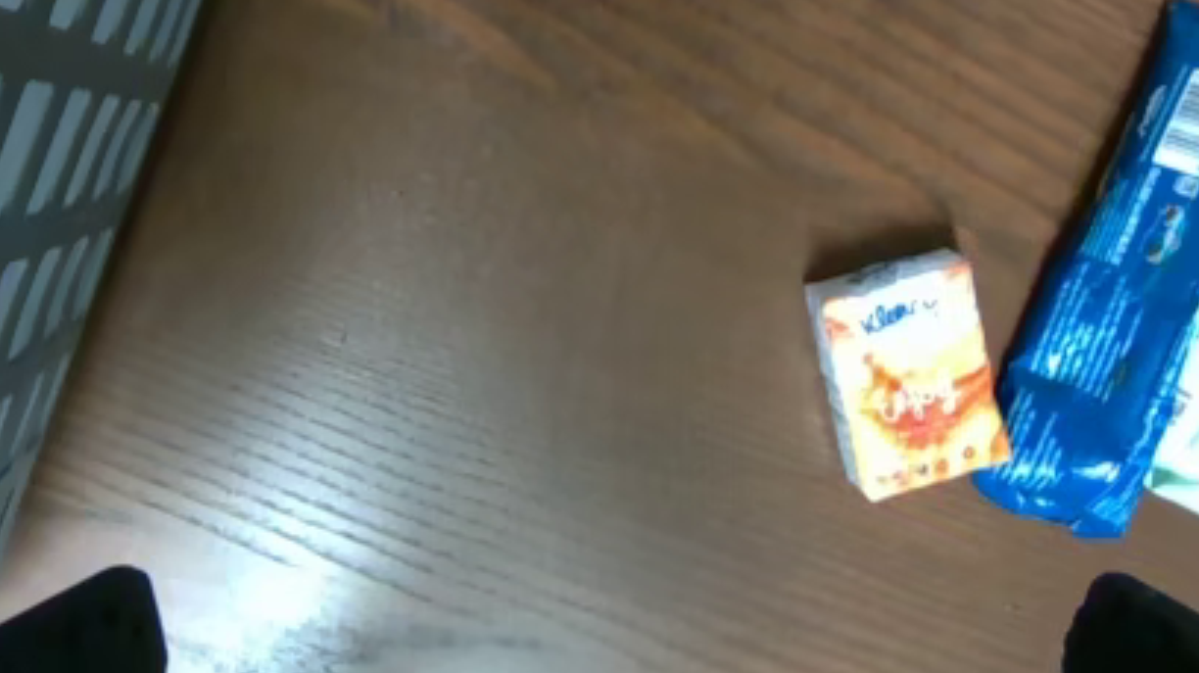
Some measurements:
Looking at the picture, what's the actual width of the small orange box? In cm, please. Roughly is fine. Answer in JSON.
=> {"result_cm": 5}
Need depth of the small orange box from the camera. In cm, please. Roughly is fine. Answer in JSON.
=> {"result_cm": 31}
